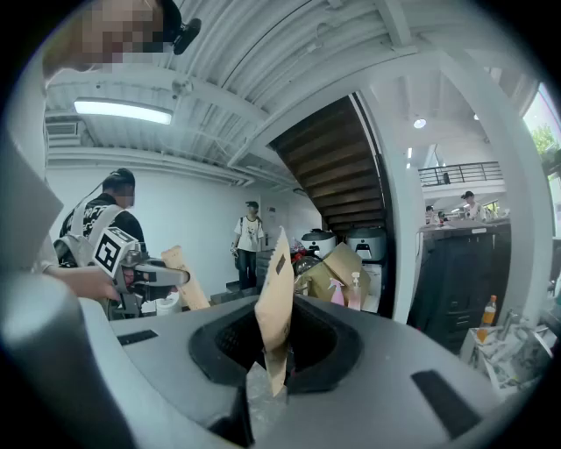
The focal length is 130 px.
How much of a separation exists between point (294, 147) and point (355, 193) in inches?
53.00

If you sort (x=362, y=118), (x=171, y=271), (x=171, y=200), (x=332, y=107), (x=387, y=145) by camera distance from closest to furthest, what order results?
(x=171, y=271), (x=387, y=145), (x=332, y=107), (x=362, y=118), (x=171, y=200)

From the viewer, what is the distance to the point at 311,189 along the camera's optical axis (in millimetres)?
2527

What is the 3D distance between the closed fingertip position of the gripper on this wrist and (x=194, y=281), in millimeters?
216

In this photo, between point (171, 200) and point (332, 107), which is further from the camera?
point (171, 200)

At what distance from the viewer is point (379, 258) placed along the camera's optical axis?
4.688 ft

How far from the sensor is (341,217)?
9.188 feet

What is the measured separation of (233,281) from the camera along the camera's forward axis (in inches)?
104.37

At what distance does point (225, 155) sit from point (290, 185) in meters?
1.733

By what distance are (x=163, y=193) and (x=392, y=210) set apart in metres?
4.293

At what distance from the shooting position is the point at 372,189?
6.496 ft

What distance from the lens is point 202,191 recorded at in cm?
238.7

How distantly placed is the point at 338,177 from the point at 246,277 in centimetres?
238.3

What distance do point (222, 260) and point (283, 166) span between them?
226.8 cm

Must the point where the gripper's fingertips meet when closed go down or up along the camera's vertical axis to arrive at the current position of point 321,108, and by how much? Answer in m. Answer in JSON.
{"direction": "up", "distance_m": 1.347}

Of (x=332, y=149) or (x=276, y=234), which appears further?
(x=276, y=234)

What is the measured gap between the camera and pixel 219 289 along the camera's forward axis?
2.412 metres

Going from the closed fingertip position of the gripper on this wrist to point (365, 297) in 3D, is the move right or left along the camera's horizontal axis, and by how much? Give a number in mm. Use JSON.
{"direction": "right", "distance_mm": 649}

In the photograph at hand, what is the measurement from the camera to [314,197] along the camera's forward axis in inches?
101.81

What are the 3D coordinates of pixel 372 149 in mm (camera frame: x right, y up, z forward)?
(1638, 1367, 1903)

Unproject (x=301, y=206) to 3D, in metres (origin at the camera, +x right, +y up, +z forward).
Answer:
(0.648, 0.635, 4.370)

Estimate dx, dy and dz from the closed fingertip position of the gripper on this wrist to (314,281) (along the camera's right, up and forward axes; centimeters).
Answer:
(24.4, -35.4, 80.3)

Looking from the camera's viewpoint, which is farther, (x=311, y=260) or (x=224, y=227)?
(x=224, y=227)

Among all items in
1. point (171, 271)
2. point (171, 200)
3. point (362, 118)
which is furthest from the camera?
point (171, 200)

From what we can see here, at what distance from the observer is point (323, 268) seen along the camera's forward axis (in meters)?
0.837

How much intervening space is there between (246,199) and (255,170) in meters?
0.825

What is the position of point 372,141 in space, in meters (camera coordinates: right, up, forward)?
(1.547, 1.438, 1.776)
